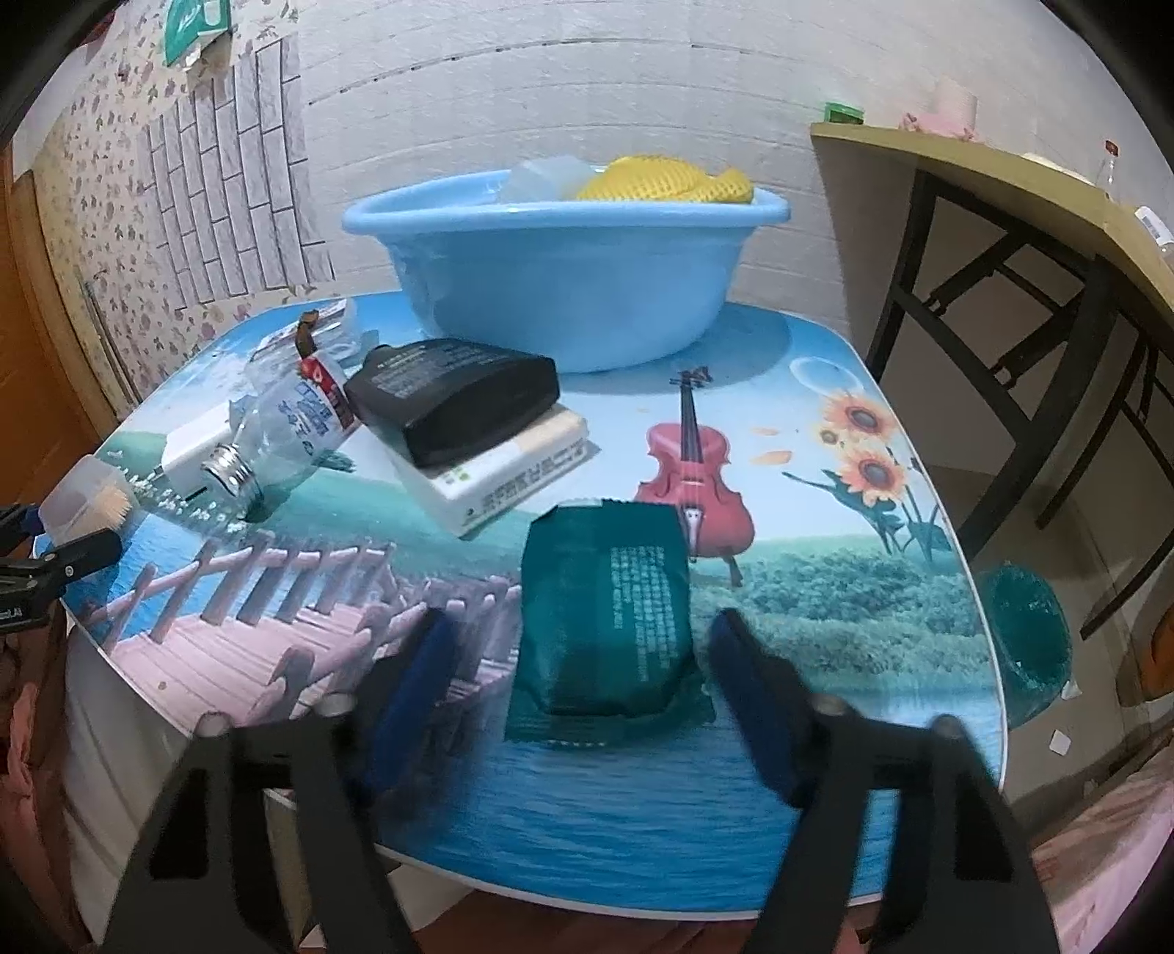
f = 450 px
Copying the photo's arrangement of the bottle @ x=303, y=415 and the dark green packet @ x=609, y=671 onto a shelf, which side would the dark green packet @ x=609, y=671 occupy, left or right?
=> Right
If a sheet slid horizontally across the camera's lens and covered the dark green packet @ x=609, y=671 before the bottle @ x=303, y=415, which side did it come in from, right or left?
=> Right
With equal real widths, which would appear narrower in the image: the dark green packet @ x=609, y=671 or the bottle @ x=303, y=415?
=> The bottle
